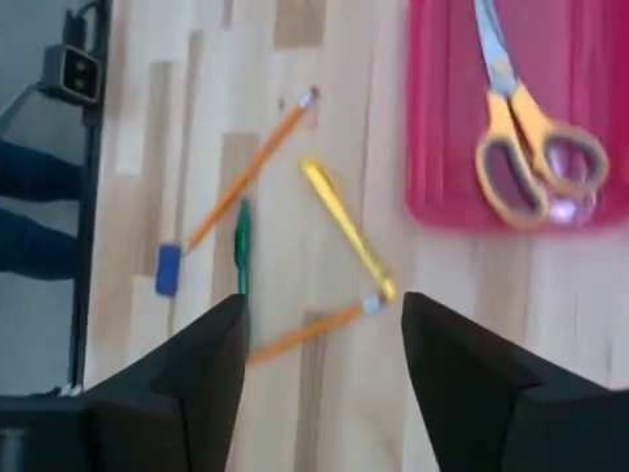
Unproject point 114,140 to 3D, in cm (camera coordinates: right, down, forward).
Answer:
(-20.2, -9.6, 41.3)

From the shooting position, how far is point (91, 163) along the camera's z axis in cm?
41.9

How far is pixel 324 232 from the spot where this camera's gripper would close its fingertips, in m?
0.25

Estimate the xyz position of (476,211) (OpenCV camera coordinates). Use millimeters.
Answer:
(119, -18, 326)

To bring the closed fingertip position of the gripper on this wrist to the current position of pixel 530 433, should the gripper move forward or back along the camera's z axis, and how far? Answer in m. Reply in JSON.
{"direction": "back", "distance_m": 0.047}

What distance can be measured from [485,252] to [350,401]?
157mm

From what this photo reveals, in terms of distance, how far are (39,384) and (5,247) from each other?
2.357 ft

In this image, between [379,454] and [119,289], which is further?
[119,289]

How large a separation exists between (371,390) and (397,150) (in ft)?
0.63

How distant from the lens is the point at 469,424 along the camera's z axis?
0.08 meters

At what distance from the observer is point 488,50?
32.7cm

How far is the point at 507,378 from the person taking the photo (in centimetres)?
6.6

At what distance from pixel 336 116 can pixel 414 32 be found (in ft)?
0.29

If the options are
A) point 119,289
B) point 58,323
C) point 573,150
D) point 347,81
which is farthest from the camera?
point 58,323

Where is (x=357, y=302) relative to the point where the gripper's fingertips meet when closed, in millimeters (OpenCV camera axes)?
(33, 35, 238)

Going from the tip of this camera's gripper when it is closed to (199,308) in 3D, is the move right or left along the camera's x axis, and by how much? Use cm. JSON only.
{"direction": "left", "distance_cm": 10.6}

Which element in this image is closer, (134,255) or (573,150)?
(573,150)

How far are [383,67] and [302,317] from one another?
216mm

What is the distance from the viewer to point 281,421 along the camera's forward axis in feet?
1.18

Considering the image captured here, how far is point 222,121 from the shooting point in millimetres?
384

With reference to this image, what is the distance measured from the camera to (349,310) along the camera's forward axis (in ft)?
1.15

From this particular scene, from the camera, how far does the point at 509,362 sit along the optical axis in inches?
2.80

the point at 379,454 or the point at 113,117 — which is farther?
the point at 113,117

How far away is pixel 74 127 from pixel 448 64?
1339 mm

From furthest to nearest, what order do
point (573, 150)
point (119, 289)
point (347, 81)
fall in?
point (119, 289) > point (347, 81) > point (573, 150)

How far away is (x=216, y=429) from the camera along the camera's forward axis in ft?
0.24

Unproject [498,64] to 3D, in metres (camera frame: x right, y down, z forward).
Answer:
(0.135, -0.126, 0.324)
